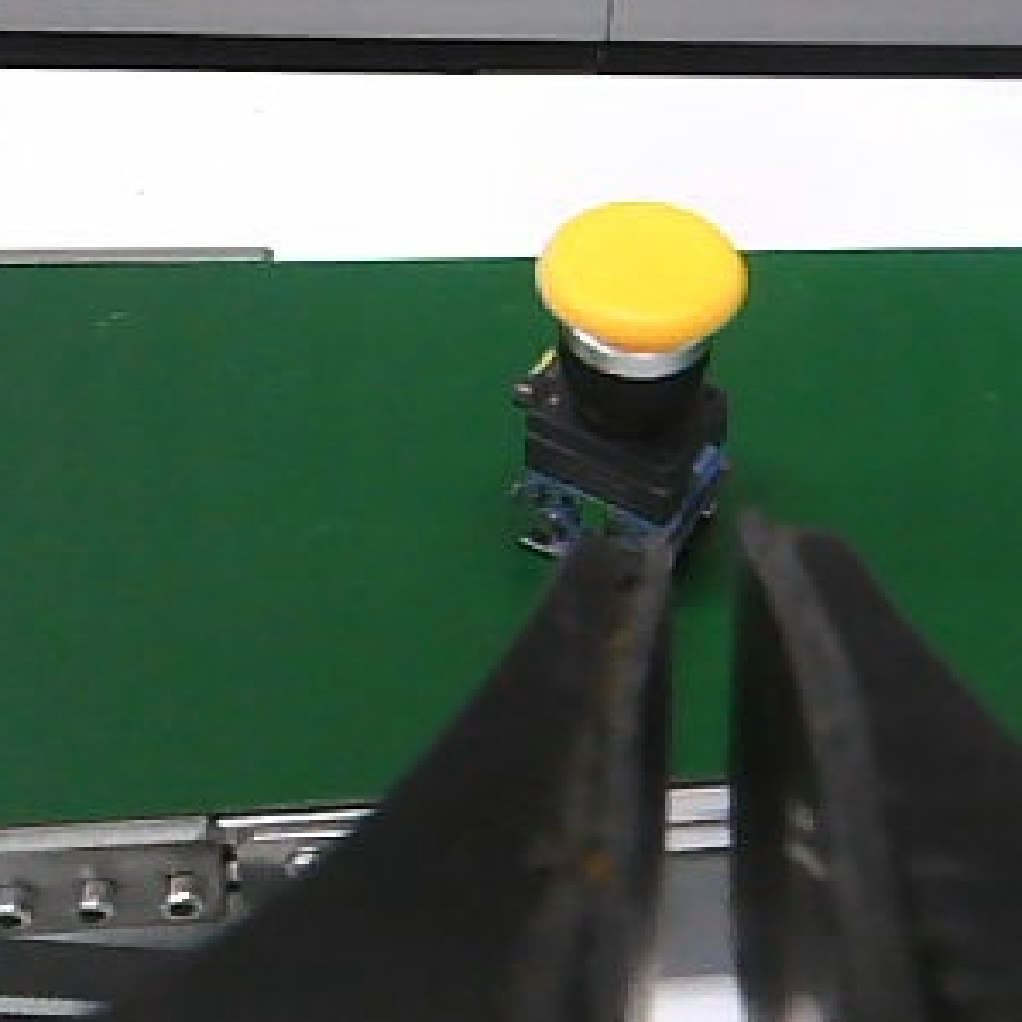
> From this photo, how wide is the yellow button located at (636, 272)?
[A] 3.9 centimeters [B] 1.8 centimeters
A
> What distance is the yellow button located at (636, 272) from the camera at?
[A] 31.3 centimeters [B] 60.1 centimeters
A
